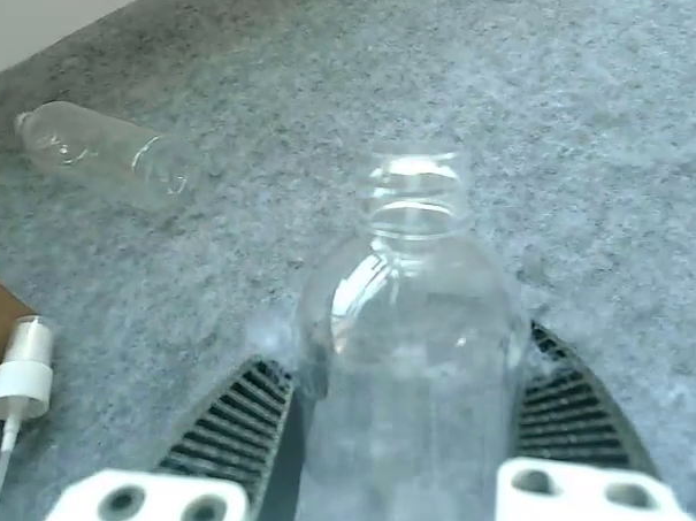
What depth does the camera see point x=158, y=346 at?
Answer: 23.4 centimetres
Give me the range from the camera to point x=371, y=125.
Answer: 29.5 centimetres
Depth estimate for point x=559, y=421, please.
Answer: 9.4 centimetres
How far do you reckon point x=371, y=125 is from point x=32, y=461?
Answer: 22.7 centimetres
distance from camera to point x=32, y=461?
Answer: 21.2 centimetres
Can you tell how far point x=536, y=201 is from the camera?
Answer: 25.1 centimetres
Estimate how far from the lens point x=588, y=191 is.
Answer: 25.0 centimetres
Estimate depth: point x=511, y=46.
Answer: 31.8 centimetres
